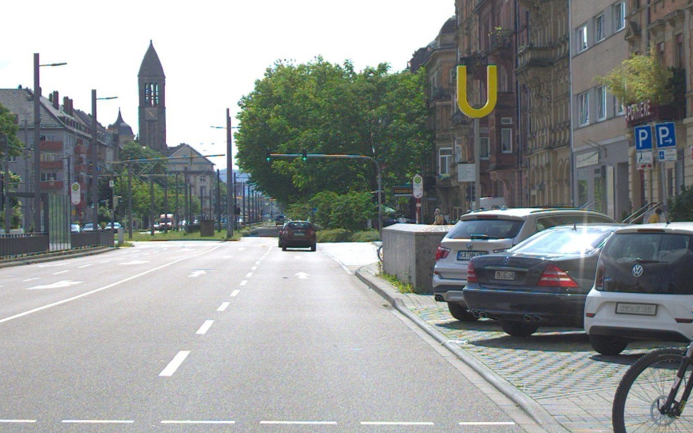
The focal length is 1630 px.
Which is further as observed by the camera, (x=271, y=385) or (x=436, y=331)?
(x=436, y=331)

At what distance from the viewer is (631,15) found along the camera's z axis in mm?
68063

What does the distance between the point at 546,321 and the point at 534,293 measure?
1.14 feet

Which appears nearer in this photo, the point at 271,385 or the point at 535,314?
the point at 271,385

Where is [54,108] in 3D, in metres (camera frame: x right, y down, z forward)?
(-12.80, -4.72, 71.45)

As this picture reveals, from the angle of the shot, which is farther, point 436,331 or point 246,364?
point 436,331

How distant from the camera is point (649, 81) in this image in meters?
59.7

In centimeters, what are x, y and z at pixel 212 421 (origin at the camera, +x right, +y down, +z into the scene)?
(-100, 151, 1211)

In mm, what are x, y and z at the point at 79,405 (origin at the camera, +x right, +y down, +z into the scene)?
(-2108, 1485, 12876)

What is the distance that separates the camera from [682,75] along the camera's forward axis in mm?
56024

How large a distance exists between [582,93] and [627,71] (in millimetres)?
18481

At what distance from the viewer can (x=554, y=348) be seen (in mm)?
18955

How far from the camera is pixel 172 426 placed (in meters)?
11.6

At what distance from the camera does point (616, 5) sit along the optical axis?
230 ft

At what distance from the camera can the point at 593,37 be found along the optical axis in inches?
3023

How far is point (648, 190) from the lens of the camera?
6366 centimetres

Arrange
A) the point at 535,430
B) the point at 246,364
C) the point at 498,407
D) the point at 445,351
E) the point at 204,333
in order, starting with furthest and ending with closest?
the point at 204,333
the point at 445,351
the point at 246,364
the point at 498,407
the point at 535,430

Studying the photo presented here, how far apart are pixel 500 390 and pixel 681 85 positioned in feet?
139

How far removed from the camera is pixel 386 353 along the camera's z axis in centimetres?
1833

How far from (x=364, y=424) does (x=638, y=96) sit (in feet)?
163

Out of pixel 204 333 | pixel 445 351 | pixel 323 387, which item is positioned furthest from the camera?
pixel 204 333

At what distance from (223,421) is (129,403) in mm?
1354

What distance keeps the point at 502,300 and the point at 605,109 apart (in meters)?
56.1
